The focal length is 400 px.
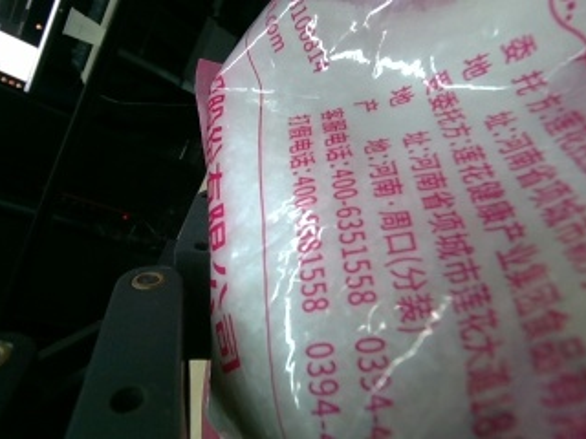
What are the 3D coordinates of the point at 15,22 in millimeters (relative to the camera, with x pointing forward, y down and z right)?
(1759, -922, -1297)

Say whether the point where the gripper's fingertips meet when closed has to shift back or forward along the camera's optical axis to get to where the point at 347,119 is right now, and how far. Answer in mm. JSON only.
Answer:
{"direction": "back", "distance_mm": 25}

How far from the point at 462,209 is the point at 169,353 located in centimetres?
5.5

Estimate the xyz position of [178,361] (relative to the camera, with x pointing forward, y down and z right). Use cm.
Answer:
(6.0, 2.2, -1.8)

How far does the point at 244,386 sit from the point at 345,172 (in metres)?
0.045

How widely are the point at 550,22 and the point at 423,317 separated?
0.062 metres

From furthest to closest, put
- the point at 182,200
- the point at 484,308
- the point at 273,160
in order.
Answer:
the point at 182,200 → the point at 273,160 → the point at 484,308

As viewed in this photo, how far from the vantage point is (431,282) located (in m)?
0.066

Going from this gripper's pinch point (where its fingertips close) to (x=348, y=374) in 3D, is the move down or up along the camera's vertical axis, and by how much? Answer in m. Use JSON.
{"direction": "down", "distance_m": 0.022}

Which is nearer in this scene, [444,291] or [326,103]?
[444,291]

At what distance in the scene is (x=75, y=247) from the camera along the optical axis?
5.485ft

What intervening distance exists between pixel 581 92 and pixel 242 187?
2.61 inches

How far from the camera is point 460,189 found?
0.074 metres

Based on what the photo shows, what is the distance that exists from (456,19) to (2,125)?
2.499m

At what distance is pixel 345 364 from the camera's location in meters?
0.064

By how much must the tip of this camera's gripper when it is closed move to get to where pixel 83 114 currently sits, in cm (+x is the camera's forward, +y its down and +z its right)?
(107.2, -32.9, -65.1)

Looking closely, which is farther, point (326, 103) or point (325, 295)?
point (326, 103)

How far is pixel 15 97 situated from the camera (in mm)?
1912

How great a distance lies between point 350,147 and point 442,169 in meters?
0.019

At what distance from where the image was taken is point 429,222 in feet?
0.236

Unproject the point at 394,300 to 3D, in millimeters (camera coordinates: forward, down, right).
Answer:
(66, 13, 16)

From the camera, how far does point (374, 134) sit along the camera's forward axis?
0.084 m

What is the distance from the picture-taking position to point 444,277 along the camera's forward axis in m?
0.066

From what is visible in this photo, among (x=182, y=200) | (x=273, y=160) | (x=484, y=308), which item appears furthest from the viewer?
(x=182, y=200)

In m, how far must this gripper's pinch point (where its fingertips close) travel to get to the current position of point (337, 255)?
0.040

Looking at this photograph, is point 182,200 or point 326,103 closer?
point 326,103

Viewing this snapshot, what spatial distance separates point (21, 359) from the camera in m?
0.059
